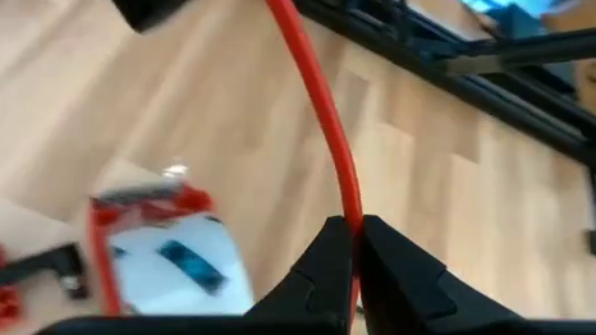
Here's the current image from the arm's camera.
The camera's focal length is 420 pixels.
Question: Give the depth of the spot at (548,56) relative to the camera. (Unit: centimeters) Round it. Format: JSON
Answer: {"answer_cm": 38}

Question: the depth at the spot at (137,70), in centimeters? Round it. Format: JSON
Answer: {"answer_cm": 31}

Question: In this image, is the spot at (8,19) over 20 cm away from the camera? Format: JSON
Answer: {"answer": true}

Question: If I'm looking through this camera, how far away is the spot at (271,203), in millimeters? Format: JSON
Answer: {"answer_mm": 303}

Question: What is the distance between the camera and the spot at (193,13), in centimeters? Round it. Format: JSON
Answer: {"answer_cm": 36}

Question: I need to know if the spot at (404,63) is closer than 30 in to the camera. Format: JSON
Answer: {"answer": true}

